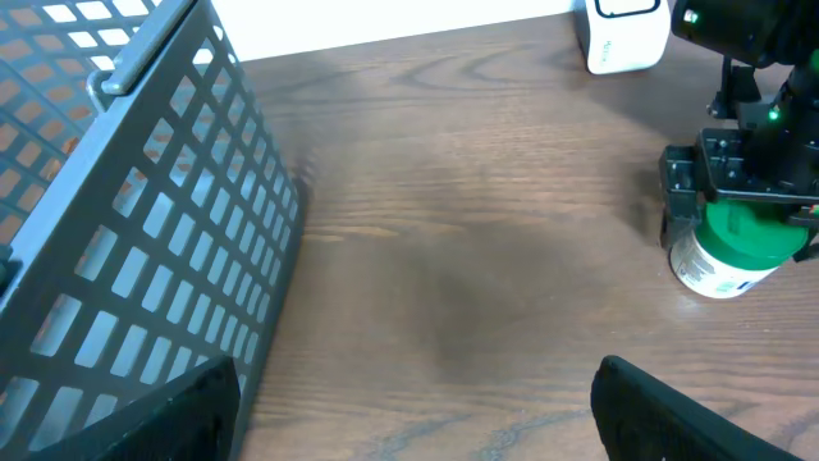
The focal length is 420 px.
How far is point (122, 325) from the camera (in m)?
0.217
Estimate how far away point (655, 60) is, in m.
0.496
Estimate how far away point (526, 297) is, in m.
0.394
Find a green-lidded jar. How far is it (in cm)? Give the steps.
Pixel: (740, 243)
Edge pixels: (703, 223), (768, 274)
Span in pixels = √((768 - 703)² + (274 - 223)²) = 83 px
Real span ≈ 6.3 cm
Depth = focal length × real span / span in pixels = 420 × 6.3 / 83 = 31.9 cm
